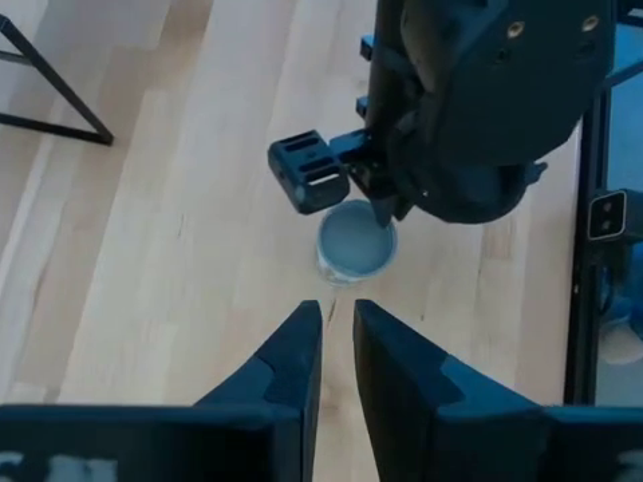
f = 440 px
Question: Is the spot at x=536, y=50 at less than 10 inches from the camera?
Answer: Yes.

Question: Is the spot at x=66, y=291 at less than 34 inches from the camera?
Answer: Yes.

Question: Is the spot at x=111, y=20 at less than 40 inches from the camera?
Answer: Yes.

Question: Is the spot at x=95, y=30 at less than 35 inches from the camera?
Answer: Yes.

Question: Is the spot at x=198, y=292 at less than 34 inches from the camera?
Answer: Yes.

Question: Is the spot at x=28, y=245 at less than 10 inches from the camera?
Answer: No.

